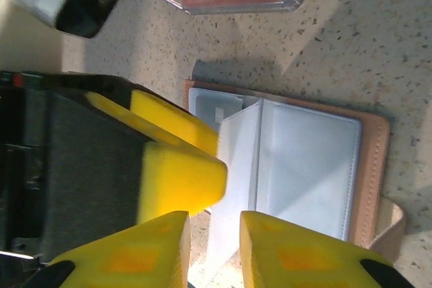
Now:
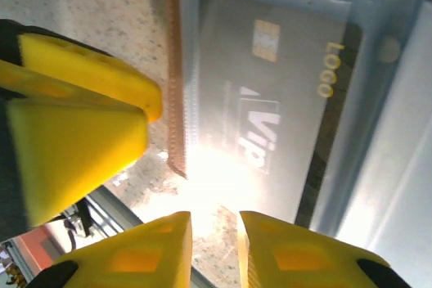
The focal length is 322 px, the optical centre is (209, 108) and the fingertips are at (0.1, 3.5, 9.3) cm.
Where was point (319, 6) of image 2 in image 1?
[234, 101]
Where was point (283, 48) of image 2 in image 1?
[225, 118]
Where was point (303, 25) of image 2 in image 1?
[230, 108]
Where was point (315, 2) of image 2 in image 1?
[233, 99]
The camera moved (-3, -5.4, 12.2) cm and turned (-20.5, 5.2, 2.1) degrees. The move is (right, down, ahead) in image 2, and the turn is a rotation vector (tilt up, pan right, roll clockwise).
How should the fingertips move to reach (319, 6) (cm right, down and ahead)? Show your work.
Same point in image 1: (234, 101)
Lens distortion: small
Without the rotation = (234, 101) rotated by (20.5, -5.2, -2.1) degrees = (203, -21)
Disparity in x = 203 - 319 = -116 px
Pixels from centre = 203 - 209 = -6 px
Depth = (focal length · move right - pixels from centre · move ahead) / disparity = (322 · (-3) - (-6) · 12.2) / (-116) = (-966 - (-73.2)) / (-116) = -892.8 / (-116) = 7.7 cm
Right of the camera = (x - centre x) · depth / focal length = (319 - 209) · 7.7 / 322 = 2.6 cm
Down from the camera = (y - centre y) · depth / focal length = (6 - 108) · 7.7 / 322 = -2.4 cm
From the fingertips = (right, down, depth) - fingertips = (2.6, -2.4, 7.7) - (0.1, 3.5, 9.3) = (2.5, -5.9, -1.6) cm
Is that point where the fingertips would close? no
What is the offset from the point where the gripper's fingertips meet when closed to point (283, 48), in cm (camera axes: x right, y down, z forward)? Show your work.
Same point in image 1: (225, 118)
Lens distortion: small
Without the rotation = (225, 118) rotated by (20.5, -5.2, -2.1) degrees = (194, -1)
Disparity in x = 194 - 283 = -89 px
Pixels from centre = 194 - 209 = -15 px
Depth = (focal length · move right - pixels from centre · move ahead) / disparity = (322 · (-3) - (-15) · 12.2) / (-89) = (-966 - (-183)) / (-89) = -783 / (-89) = 8.8 cm
Right of the camera = (x - centre x) · depth / focal length = (283 - 209) · 8.8 / 322 = 2.0 cm
Down from the camera = (y - centre y) · depth / focal length = (48 - 108) · 8.8 / 322 = -1.6 cm
From the fingertips = (right, down, depth) - fingertips = (2.0, -1.6, 8.8) - (0.1, 3.5, 9.3) = (1.9, -5.1, -0.5) cm
Is that point where the fingertips would close? no
